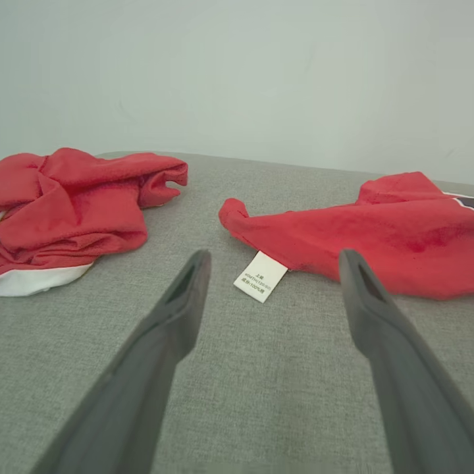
1. With the garment @ [47, 212] as reference, answer right or left: where is the white tag in the image?
right
2. Fingers open to 0.01 m. Is the white tag narrow enough for them?
No.
